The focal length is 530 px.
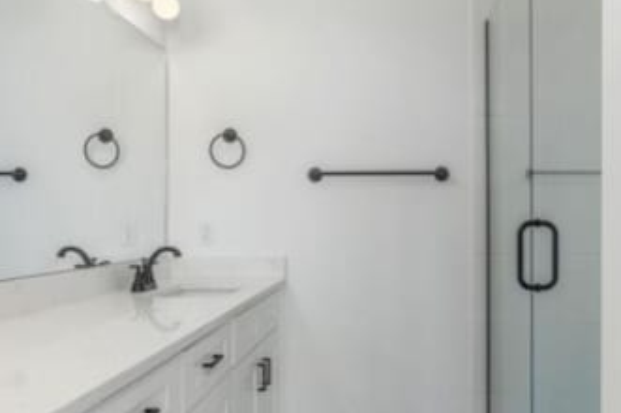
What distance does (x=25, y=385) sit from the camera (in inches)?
36.8

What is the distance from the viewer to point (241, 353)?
1.86 meters

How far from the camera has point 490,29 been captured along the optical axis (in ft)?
7.66

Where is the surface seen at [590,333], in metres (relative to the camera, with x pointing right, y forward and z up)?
(0.71, 1.26, -0.32)

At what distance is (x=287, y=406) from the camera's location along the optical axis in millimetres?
2465

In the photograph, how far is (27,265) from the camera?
1717 mm

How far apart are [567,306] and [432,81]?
1308mm

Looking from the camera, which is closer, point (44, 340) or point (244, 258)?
point (44, 340)

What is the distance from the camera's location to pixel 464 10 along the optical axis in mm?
2410

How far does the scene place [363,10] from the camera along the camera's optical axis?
2.47 m

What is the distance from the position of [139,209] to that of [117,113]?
407mm

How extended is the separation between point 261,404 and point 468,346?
954 millimetres

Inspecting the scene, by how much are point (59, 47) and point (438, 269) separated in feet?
5.65

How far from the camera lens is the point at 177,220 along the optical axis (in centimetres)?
256

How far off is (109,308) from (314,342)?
3.29 ft

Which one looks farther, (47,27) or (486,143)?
(486,143)

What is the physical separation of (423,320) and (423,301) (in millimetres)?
87

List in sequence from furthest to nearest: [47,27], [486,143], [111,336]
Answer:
[486,143]
[47,27]
[111,336]

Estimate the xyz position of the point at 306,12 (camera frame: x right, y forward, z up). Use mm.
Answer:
(-1, 2503, 905)

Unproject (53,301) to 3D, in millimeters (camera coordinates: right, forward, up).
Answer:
(-803, 1801, -304)

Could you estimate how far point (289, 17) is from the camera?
2515mm

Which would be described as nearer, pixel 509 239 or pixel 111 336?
pixel 111 336

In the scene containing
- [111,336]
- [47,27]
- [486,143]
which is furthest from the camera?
[486,143]
